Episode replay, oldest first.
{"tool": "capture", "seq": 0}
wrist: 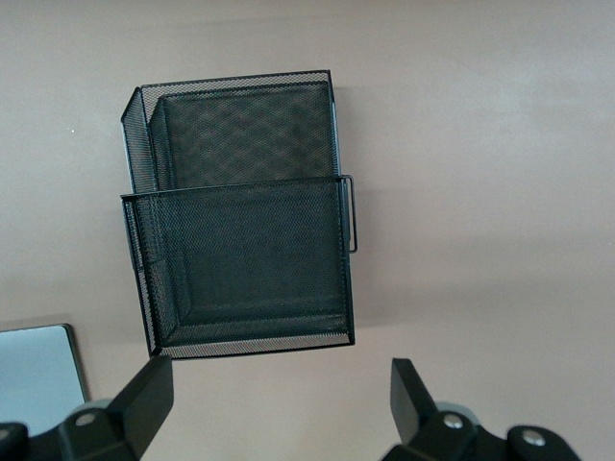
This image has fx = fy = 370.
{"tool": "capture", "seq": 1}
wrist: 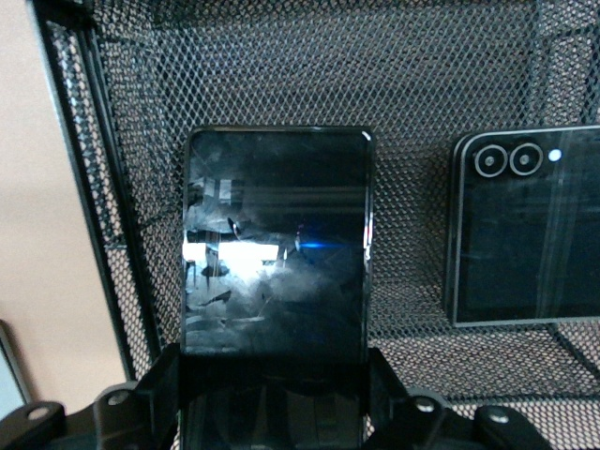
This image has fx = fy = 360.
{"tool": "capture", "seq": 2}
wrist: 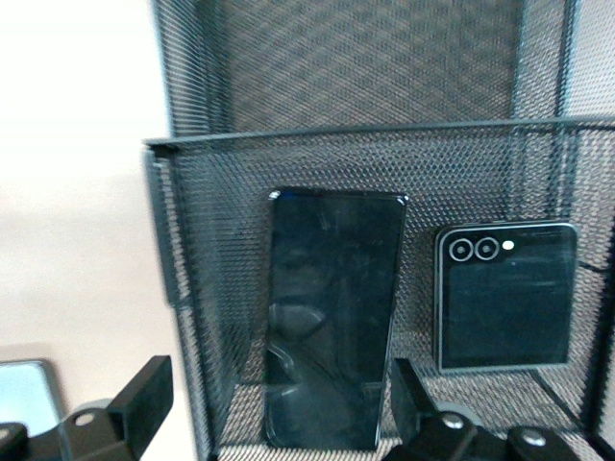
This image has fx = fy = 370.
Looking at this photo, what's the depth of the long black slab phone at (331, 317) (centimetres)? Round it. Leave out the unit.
20

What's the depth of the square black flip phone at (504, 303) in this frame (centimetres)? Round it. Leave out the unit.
20

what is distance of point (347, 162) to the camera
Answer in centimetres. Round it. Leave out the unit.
32

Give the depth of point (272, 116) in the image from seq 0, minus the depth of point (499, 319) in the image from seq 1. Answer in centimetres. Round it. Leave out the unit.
38

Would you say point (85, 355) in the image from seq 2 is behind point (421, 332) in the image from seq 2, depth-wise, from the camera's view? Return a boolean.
true

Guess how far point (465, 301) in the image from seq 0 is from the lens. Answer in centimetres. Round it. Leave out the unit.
59

